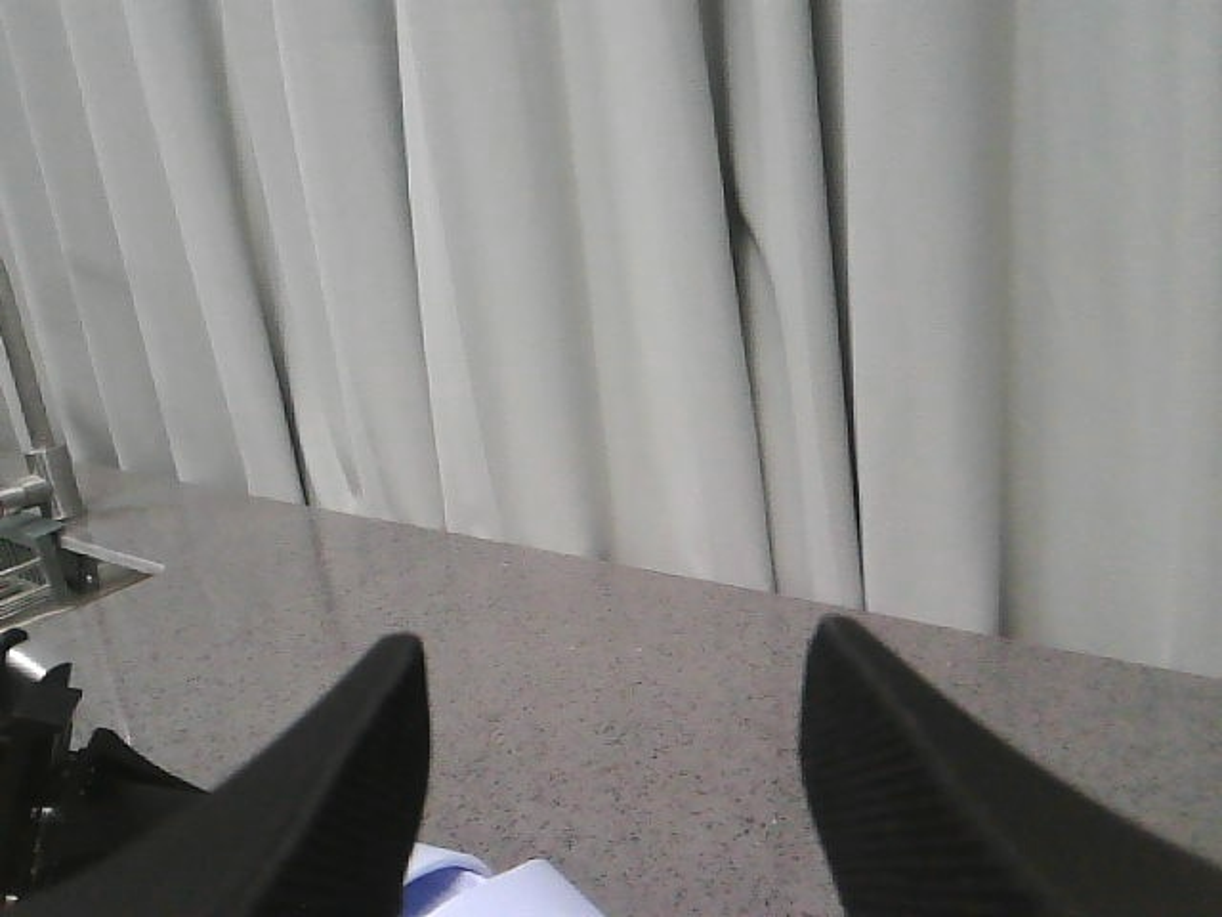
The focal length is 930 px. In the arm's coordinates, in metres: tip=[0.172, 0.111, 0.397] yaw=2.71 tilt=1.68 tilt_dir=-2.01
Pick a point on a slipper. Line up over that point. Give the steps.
Slipper: at (508, 887)
Where the gripper would land: below the picture
Offset right in the picture ≈ -0.047 m
Offset up in the picture ≈ 0.129 m
Picture right, in the arm's axes = (cos(yaw), sin(yaw)) = (cos(2.71), sin(2.71)) = (-0.908, 0.418)
Picture up, in the arm's axes = (-sin(yaw), cos(yaw)) = (-0.418, -0.908)
Move = offset right * picture right + offset up * picture up = -0.047 * (-0.908, 0.418) + 0.129 * (-0.418, -0.908) = (-0.011, -0.137) m
Goal = tip + move = (0.172, 0.111) + (-0.011, -0.137) = (0.161, -0.026) m
Distance to move = sqrt((-0.011)^2 + (-0.137)^2) = 0.137 m
Lined up before the move (within 0.02 m)? 0.137 >= 0.02, so no
